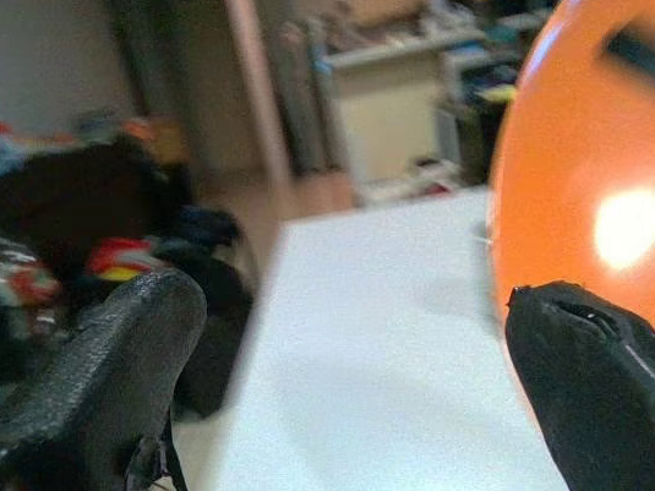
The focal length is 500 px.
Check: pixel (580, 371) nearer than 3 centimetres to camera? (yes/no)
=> No.
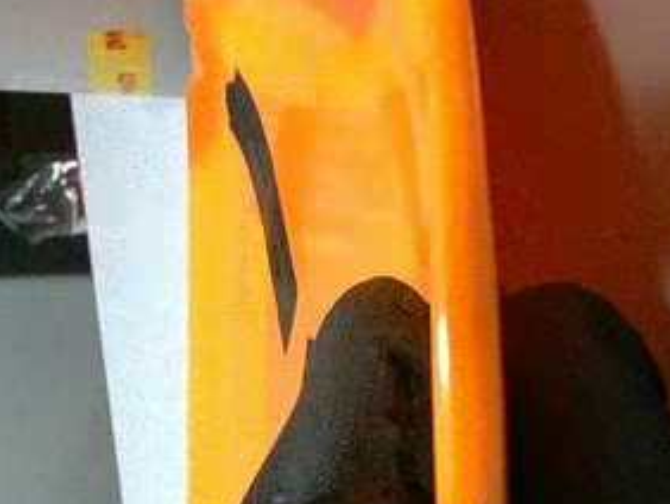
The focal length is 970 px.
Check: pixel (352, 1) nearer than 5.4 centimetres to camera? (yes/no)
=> No.
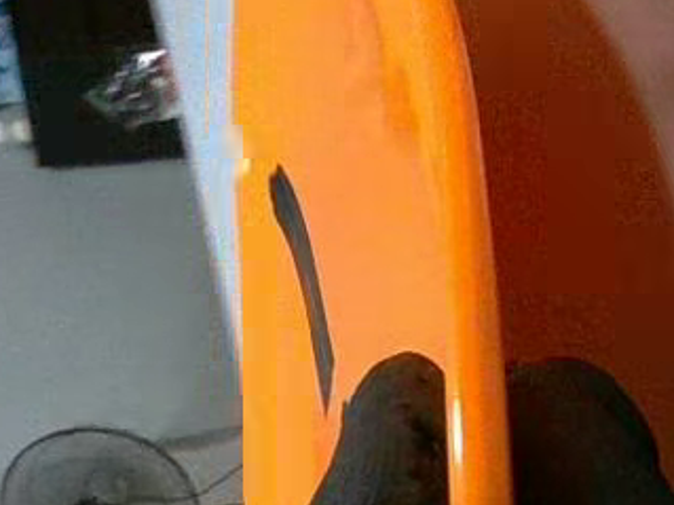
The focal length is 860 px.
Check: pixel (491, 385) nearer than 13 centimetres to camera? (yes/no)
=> Yes.
